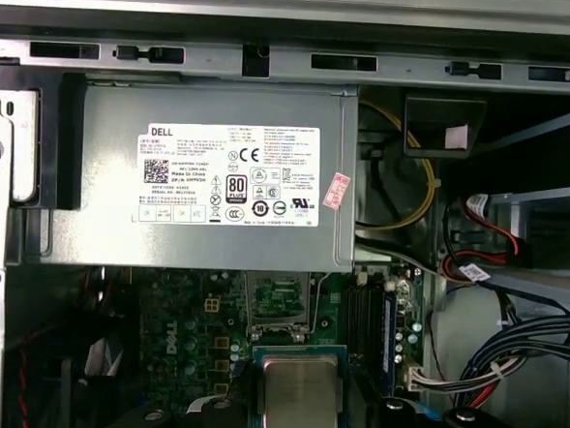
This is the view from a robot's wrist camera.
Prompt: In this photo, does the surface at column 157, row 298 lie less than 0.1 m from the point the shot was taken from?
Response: No

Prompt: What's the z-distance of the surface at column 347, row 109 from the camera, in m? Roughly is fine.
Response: About 0.17 m

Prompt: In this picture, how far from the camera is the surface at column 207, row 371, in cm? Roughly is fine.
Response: About 30 cm

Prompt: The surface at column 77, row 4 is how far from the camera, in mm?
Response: About 148 mm

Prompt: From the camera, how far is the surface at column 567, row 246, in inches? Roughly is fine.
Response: About 12 in

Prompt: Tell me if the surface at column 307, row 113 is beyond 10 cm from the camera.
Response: Yes

